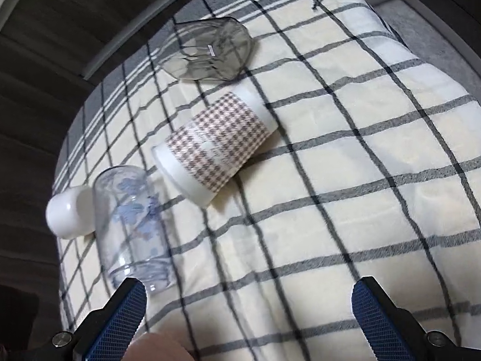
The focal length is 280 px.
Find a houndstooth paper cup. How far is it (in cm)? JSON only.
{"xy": [217, 146], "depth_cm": 20.7}
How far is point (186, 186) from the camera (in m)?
0.210
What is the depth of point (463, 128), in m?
0.163
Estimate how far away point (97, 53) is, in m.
0.629
